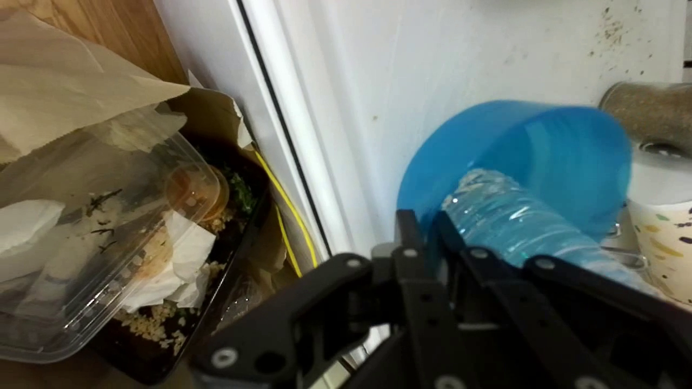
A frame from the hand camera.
(1) Please compute the straight-line distance between the cup at column 662, row 254 and the spot at pixel column 612, row 274. I need it in cm.
Solution: 18.7 cm
(2) Checking: how far is the spot at pixel column 450, row 120 from the spot at pixel column 68, row 353 (cm)?
Solution: They're about 37.3 cm apart.
(3) Find the distance between the spot at pixel column 179, row 311 and the spot at pixel column 525, row 58. I need it in cm.
Solution: Looks like 36.6 cm.
